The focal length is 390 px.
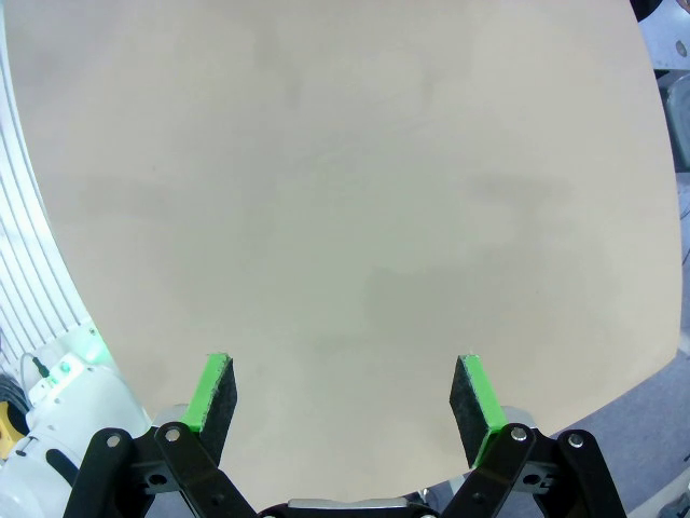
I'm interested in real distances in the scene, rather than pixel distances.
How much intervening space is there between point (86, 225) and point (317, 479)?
33.6 centimetres

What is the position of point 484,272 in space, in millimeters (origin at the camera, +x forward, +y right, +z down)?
(318, 117, 3)

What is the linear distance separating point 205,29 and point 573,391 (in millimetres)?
494

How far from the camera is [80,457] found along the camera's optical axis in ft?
1.059

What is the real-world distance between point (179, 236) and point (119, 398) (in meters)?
0.281

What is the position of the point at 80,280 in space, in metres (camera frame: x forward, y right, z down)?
(0.295, -0.241, 0.010)

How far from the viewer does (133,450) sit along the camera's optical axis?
8.3cm

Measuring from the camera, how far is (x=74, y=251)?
0.288m

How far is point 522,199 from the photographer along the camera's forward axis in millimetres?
302

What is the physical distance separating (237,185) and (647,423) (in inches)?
91.07

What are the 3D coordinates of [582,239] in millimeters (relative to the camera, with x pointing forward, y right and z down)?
(316, 219, -28)

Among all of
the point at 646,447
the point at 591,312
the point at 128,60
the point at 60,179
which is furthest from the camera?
the point at 646,447

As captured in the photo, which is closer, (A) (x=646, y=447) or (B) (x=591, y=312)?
(B) (x=591, y=312)

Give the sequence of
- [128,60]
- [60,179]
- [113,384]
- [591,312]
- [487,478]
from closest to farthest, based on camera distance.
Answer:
[487,478] → [128,60] → [60,179] → [591,312] → [113,384]

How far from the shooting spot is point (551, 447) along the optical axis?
8.8 cm

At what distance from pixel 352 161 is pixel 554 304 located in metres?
0.229

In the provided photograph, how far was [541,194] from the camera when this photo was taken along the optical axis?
11.87 inches

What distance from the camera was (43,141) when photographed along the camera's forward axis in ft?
0.846

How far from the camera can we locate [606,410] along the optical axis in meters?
1.469

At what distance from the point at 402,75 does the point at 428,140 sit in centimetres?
5.5

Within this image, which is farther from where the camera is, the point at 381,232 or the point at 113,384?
the point at 113,384

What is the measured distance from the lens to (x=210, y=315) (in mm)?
312
